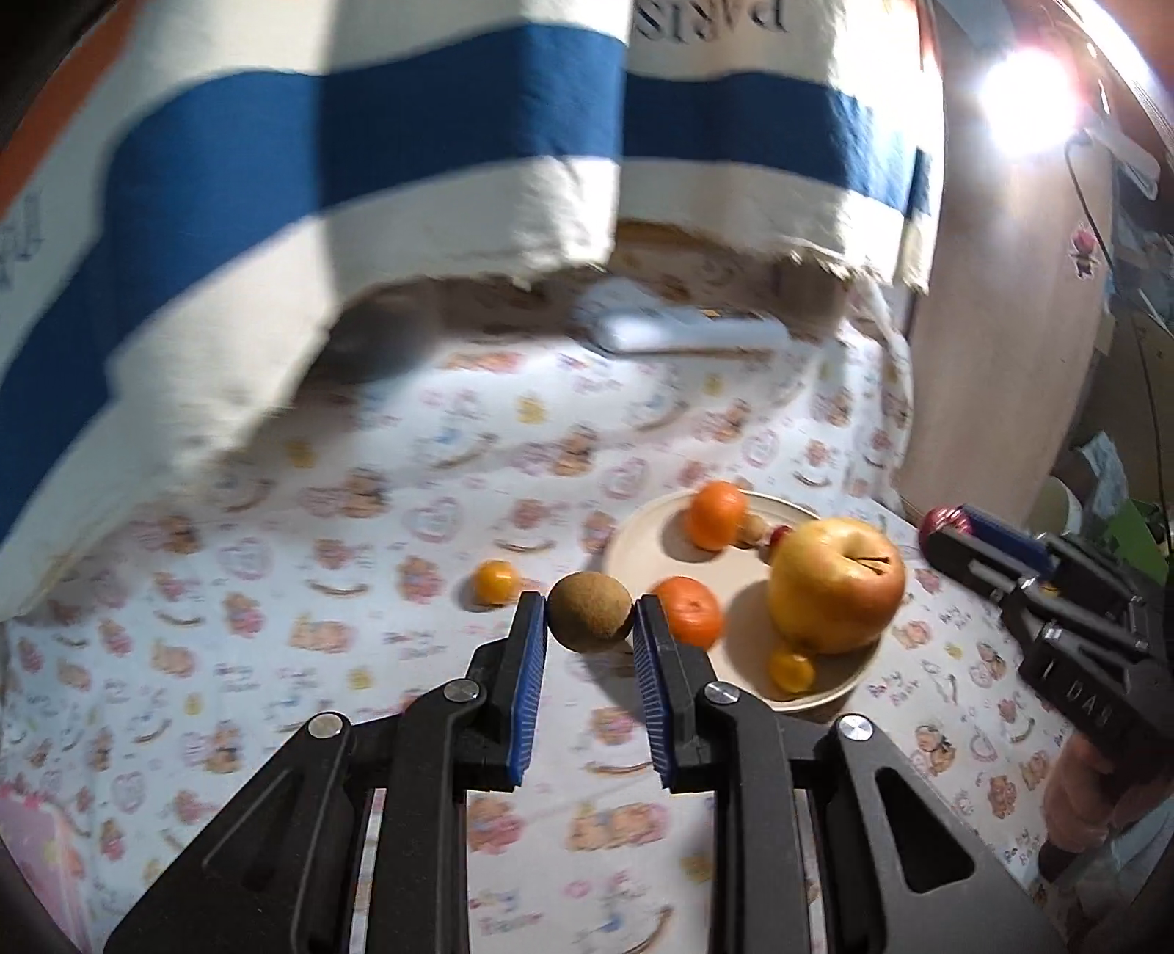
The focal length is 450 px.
Q1. Camera distance of the yellow cherry tomato at x=789, y=667?
A1. approx. 216 mm

Q2. Width across the small tan fruit at x=588, y=607, please.
A2. approx. 22 mm

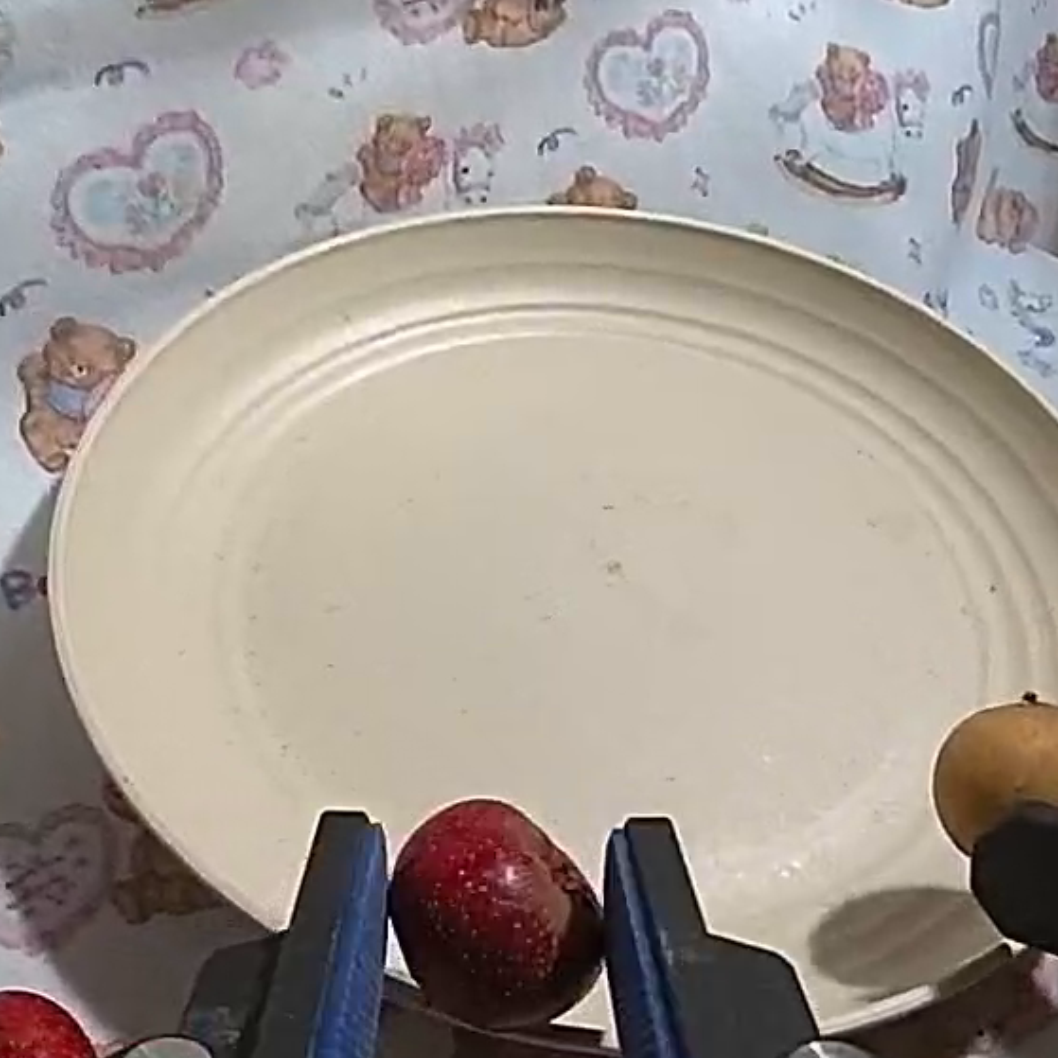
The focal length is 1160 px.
Q3. Camera distance of the cream plate?
A3. approx. 221 mm

Q4. Width across the wrinkled red fruit at x=491, y=911, please.
A4. approx. 25 mm

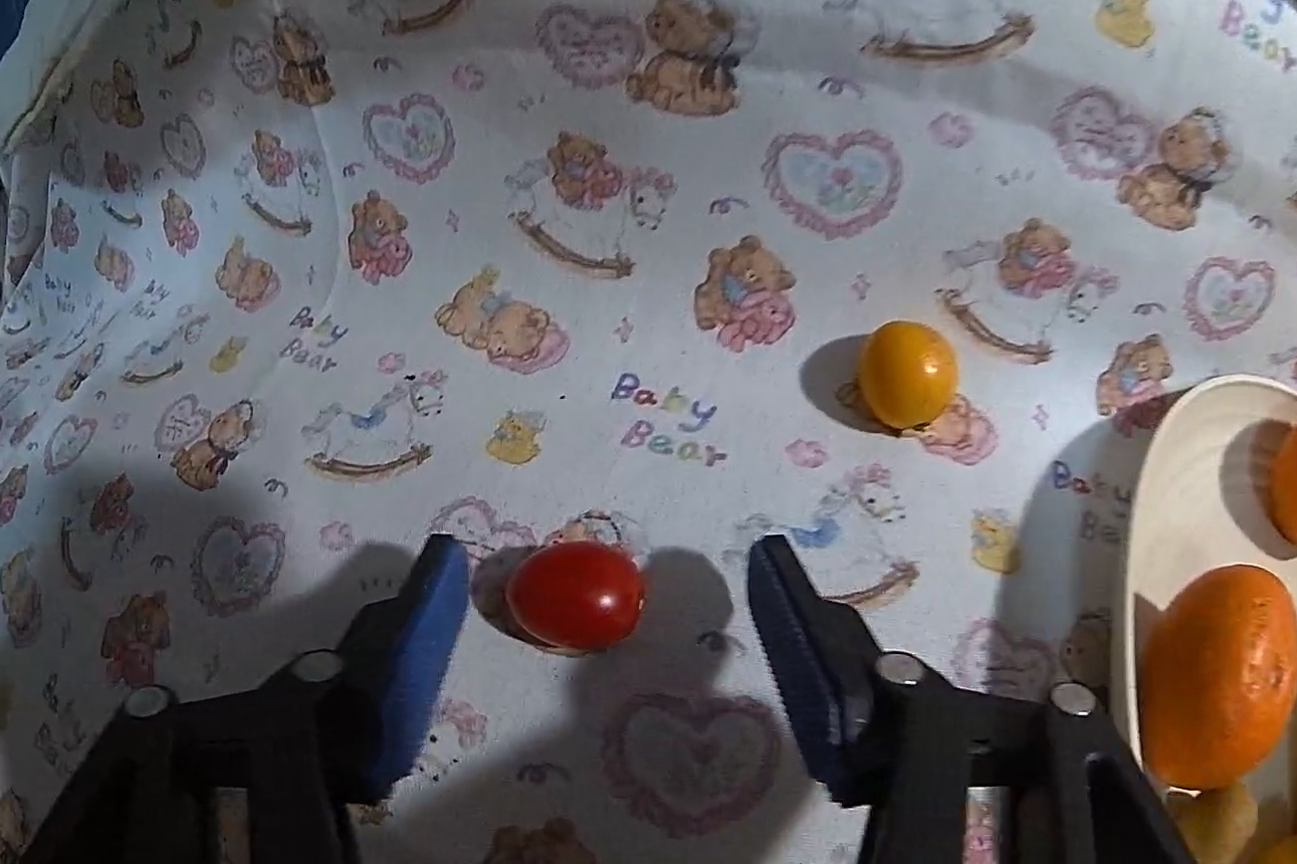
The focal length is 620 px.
Q5. Camera distance of the small yellow fruit at x=905, y=369?
A5. approx. 145 mm

Q6. Width across the red tomato at x=576, y=596, please.
A6. approx. 29 mm

